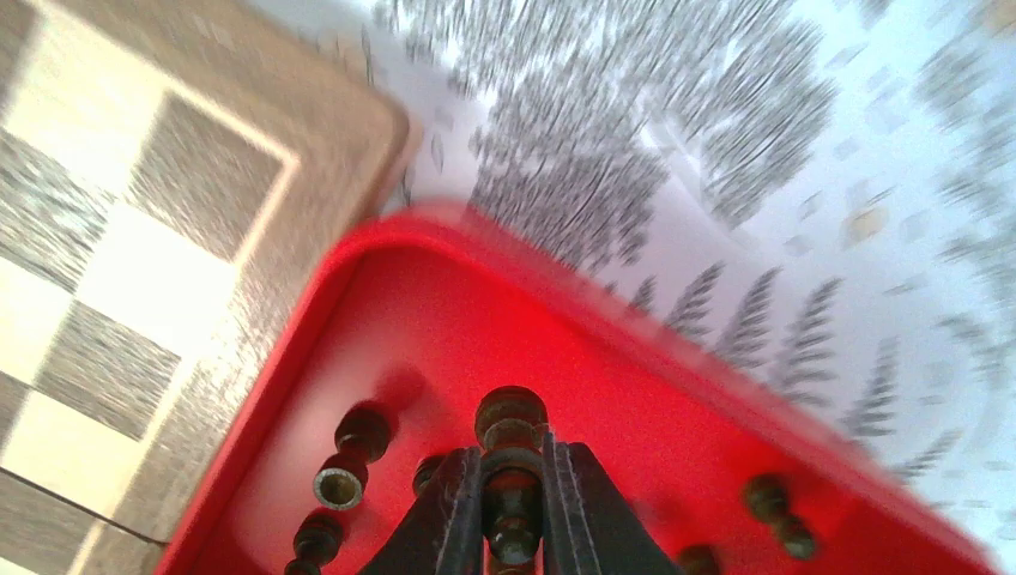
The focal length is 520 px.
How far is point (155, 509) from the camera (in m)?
0.147
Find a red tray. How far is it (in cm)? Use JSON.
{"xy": [442, 316], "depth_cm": 15.6}
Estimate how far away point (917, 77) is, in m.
0.145
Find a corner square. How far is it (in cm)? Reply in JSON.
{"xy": [203, 182], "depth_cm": 12.6}
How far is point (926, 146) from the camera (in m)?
0.149
